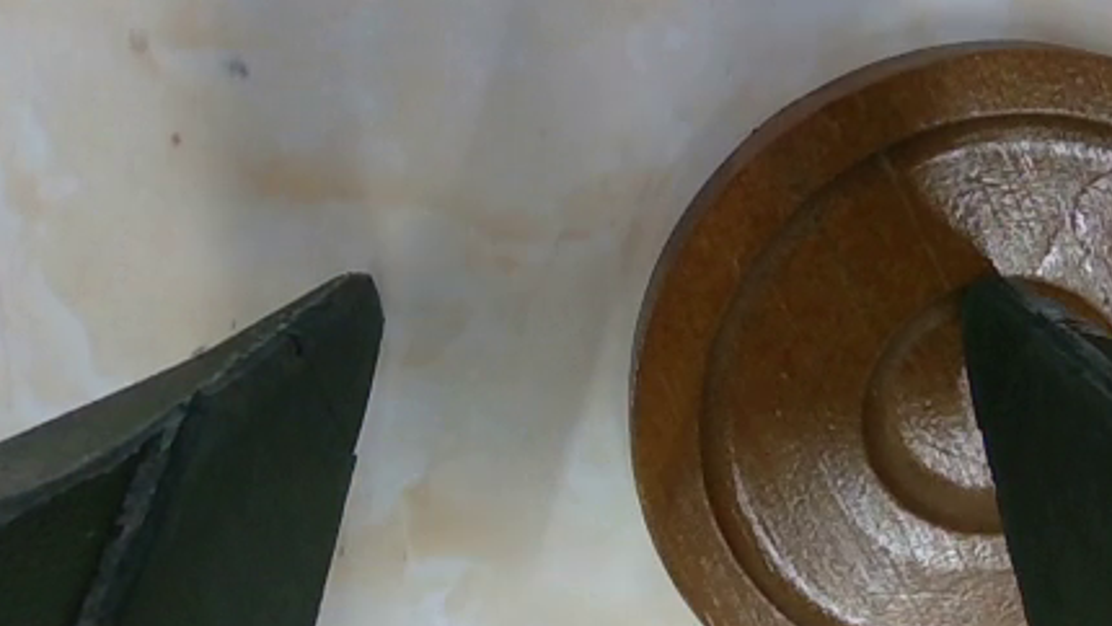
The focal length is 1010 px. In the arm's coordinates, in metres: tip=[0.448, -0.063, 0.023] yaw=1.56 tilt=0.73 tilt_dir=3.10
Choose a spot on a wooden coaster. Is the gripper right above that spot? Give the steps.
Wooden coaster: at (810, 451)
Going straight down, the gripper lands at: (671, 304)
Offset right in the picture: about 0.019 m
Offset up in the picture: about -0.021 m
Picture right, in the arm's axes = (cos(yaw), sin(yaw)) = (cos(1.56), sin(1.56)) = (0.011, 1.000)
Picture up, in the arm's axes = (-sin(yaw), cos(yaw)) = (-1.000, 0.011)
Move = offset right * picture right + offset up * picture up = 0.019 * (0.011, 1.000) + (-0.021) * (-1.000, 0.011) = (0.021, 0.019) m
Target = tip + move = (0.448, -0.063) + (0.021, 0.019) = (0.469, -0.044) m
Distance to move = sqrt(0.021^2 + 0.019^2) = 0.028 m
Lined up (within 0.02 m)? 0.028 >= 0.02, so no
